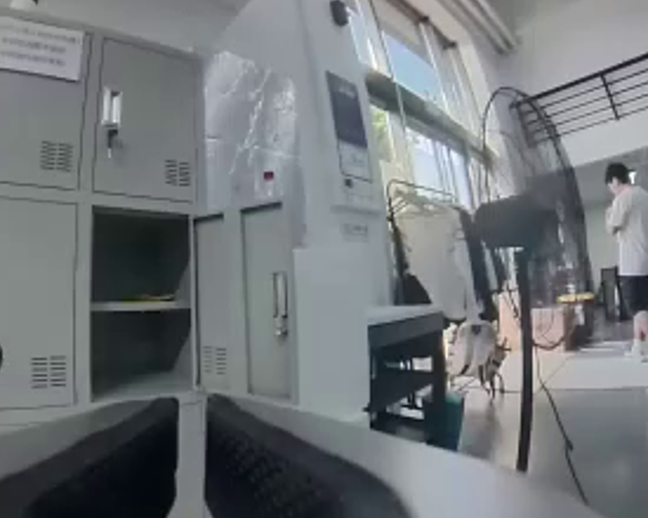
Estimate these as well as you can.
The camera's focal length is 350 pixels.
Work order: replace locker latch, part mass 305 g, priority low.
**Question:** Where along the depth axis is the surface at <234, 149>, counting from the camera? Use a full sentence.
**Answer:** The camera sees the surface at <234, 149> at a depth of 1015 mm.

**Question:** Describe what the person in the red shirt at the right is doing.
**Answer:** The person at the right is wearing a white shirt, not a red one, and is standing.

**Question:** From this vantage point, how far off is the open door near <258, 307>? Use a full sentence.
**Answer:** The estimated depth of the open door near <258, 307> from the camera is 741 mm.

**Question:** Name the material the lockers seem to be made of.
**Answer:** Painted metal

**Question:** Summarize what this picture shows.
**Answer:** A bright indoor room with grey lockers on the left, a tall white unit in the middle, a large fan by the windows, and a person standing in the background.

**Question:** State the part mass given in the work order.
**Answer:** 305 g

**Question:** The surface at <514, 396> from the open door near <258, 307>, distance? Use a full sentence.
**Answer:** The Euclidean distance from the surface at <514, 396> to the open door near <258, 307> measures 2610 mm.

